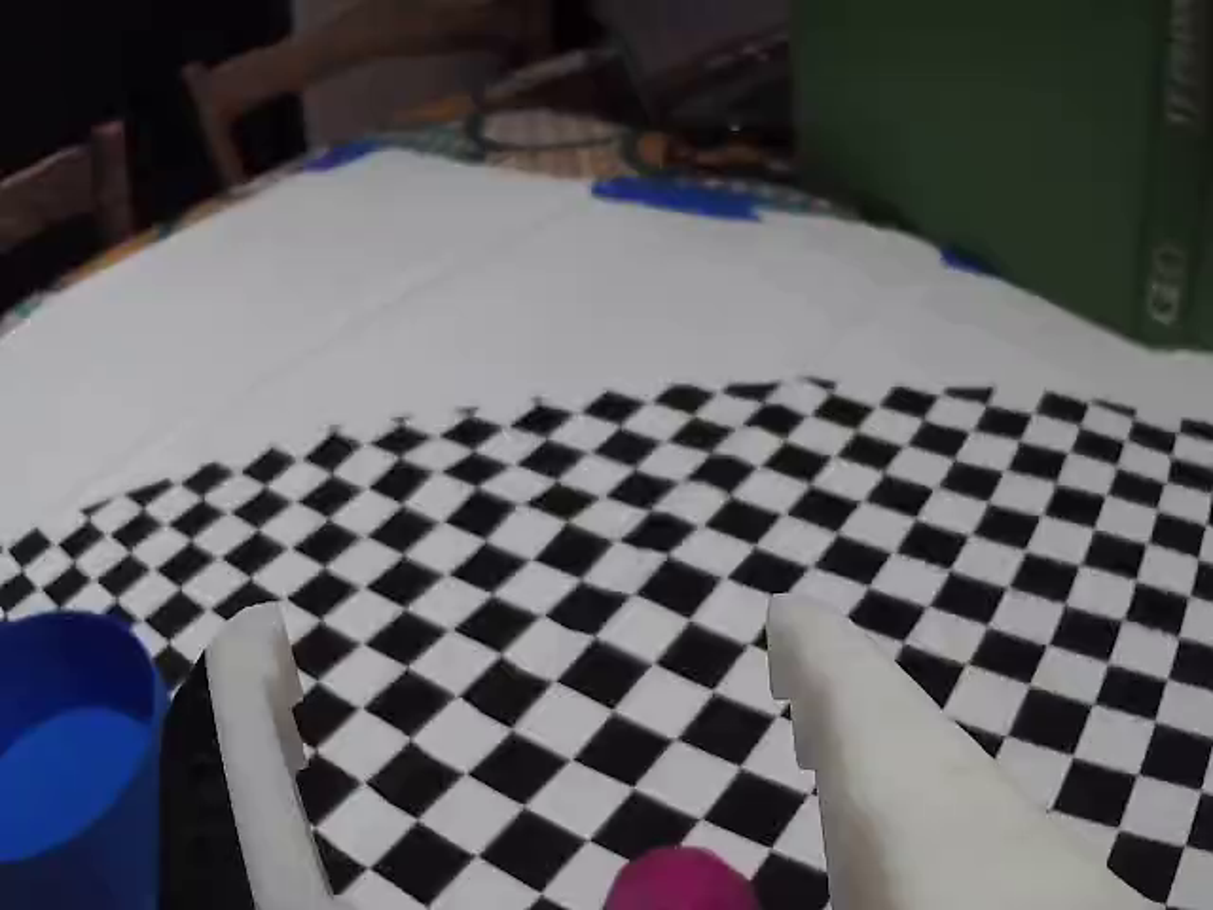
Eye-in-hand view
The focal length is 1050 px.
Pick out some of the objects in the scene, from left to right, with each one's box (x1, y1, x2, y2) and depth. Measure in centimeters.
1. checkered paper sheet: [0, 381, 1213, 910], 29.7 cm
2. blue plastic cup: [0, 612, 167, 910], 27.2 cm
3. wooden chair: [0, 121, 133, 252], 61.2 cm

